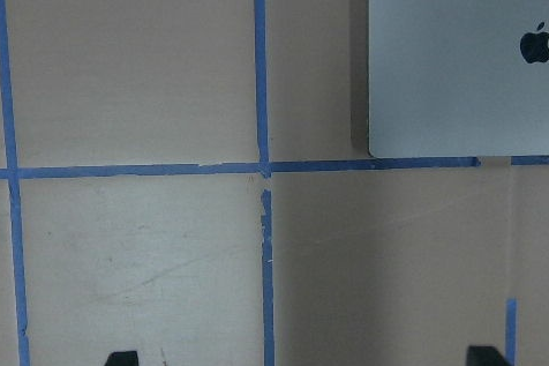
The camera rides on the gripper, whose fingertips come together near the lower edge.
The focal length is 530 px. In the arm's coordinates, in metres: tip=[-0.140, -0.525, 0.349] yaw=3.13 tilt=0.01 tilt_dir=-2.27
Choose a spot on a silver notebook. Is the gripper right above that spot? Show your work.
Silver notebook: at (497, 39)
Going straight down, the gripper lands at: (268, 194)
Gap right in the image ≈ 0.212 m
Gap up in the image ≈ 0.142 m
Image right, in the arm's axes = (cos(yaw), sin(yaw)) = (cos(3.13), sin(3.13)) = (-1.000, 0.012)
Image up, in the arm's axes = (-sin(yaw), cos(yaw)) = (-0.012, -1.000)
Move = gap right · image right + gap up · image up = 0.212 · (-1.000, 0.012) + 0.142 · (-0.012, -1.000) = (-0.214, -0.139) m
Goal = tip + move = (-0.140, -0.525) + (-0.214, -0.139) = (-0.354, -0.664) m
Length of the move = √((-0.214)² + (-0.139)²) = 0.255 m
Lined up (within 0.02 m)? 0.255 ≥ 0.02, so no
